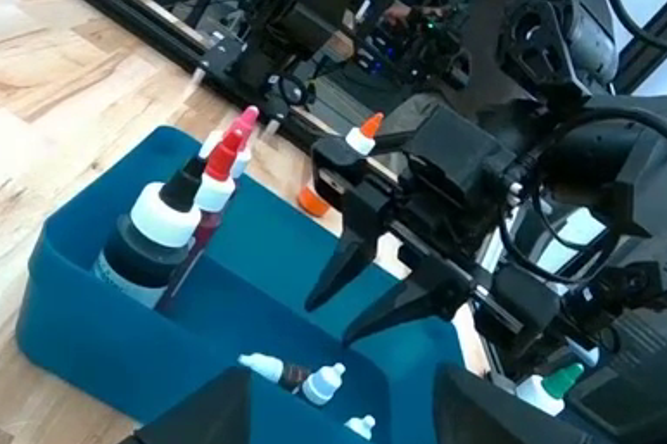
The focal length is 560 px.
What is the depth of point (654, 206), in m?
0.314
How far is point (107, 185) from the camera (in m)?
0.291
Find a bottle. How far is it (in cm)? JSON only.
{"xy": [144, 254], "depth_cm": 23.9}
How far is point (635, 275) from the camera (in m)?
0.807
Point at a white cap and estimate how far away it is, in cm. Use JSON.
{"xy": [166, 227], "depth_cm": 23.6}
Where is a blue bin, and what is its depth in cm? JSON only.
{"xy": [140, 356], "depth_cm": 24.8}
